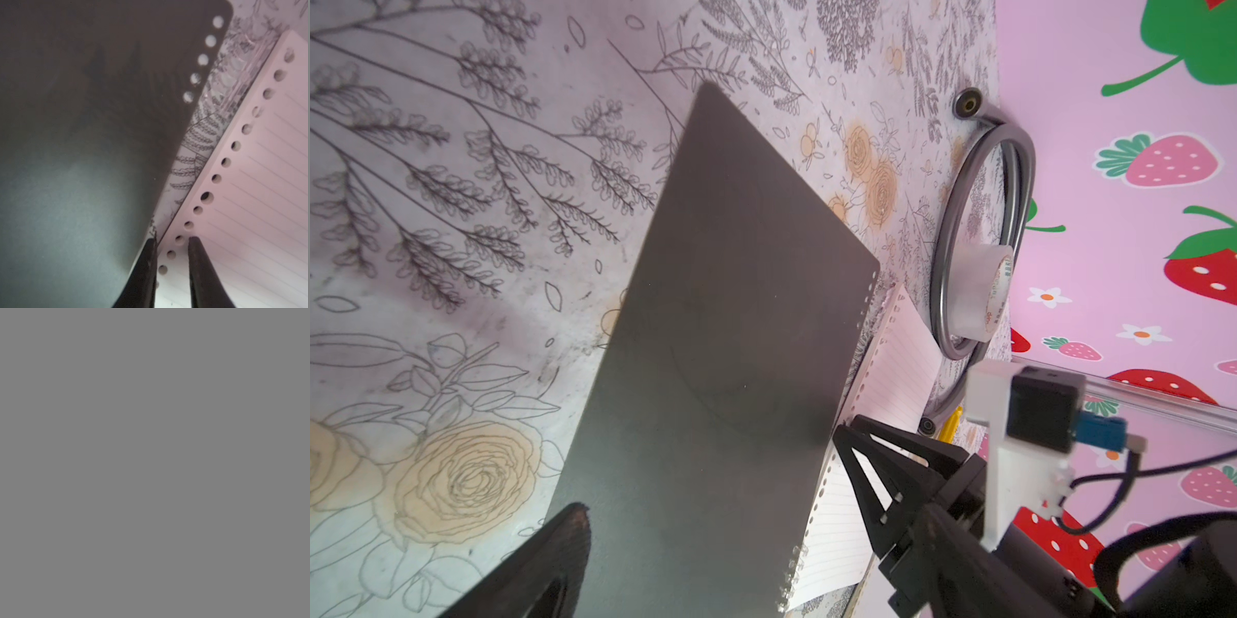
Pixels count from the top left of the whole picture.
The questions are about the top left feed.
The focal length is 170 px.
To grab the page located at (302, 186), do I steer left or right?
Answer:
right
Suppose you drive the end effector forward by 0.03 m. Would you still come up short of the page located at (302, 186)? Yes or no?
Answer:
no
